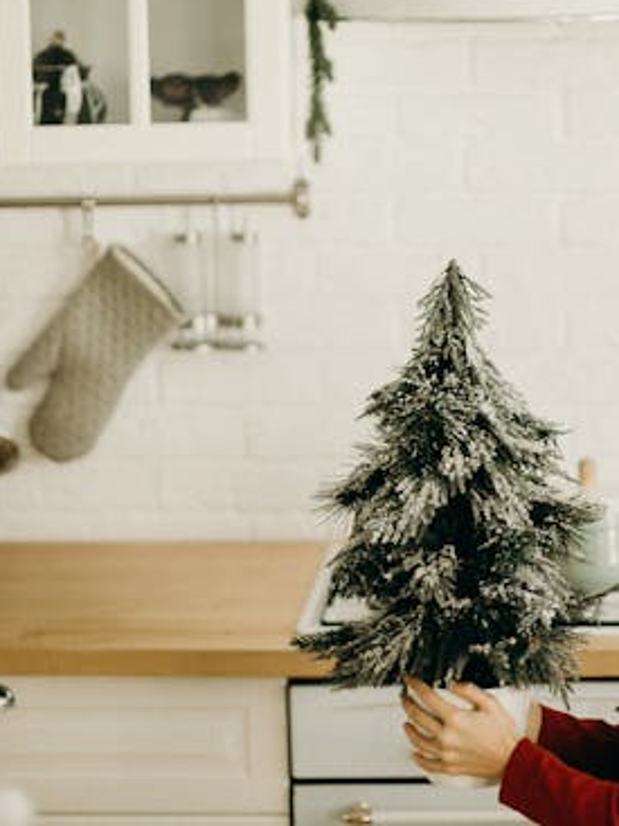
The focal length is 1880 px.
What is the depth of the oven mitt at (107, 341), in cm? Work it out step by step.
Edge pixels: (154, 274), (28, 442)
True size ≈ 35.5 cm
Size in pixels = √((154 − 28)² + (442 − 274)²) = 210 px
Depth = focal length × true size ÷ size in pixels = 1880 × 35.5 ÷ 210 = 317.8 cm
